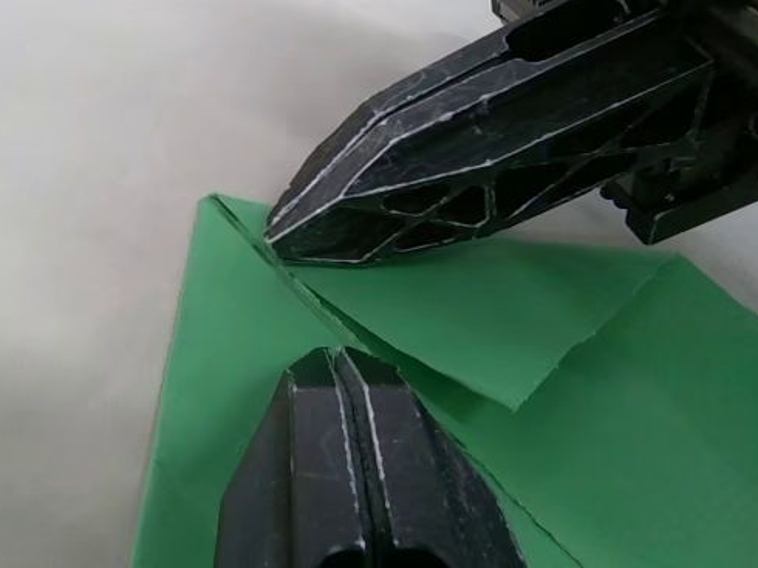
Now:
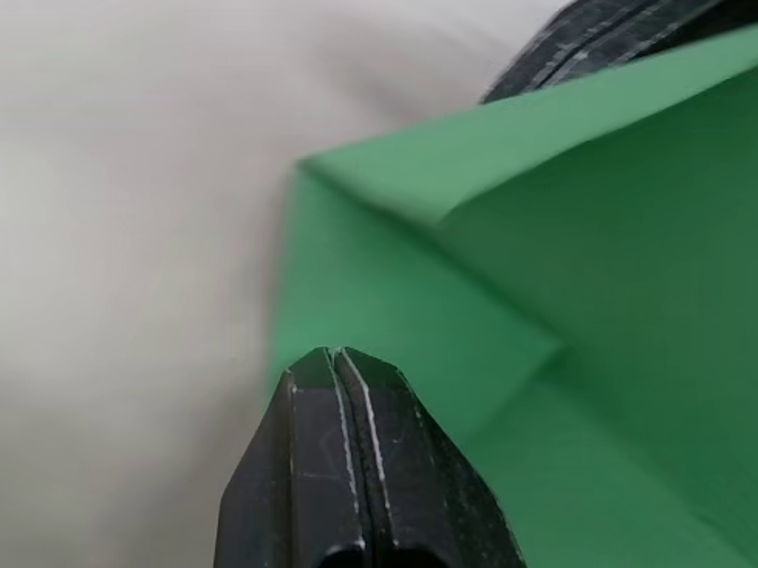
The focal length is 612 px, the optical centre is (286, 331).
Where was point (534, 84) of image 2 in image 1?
moved
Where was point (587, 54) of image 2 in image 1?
moved
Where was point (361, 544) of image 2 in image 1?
on the gripper
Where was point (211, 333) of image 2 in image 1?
[98, 389]
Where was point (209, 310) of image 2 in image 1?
[97, 361]
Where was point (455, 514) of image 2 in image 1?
on the gripper
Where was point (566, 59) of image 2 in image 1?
moved
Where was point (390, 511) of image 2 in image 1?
on the gripper
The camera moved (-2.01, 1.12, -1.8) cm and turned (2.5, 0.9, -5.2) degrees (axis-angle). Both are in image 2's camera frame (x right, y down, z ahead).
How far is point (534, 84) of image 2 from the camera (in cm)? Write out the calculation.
Same point in image 1: it moved, so can't triangulate
Depth by eye ≈ 10.3 cm
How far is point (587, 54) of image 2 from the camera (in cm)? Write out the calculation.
Same point in image 1: it moved, so can't triangulate
Depth by eye ≈ 10.3 cm
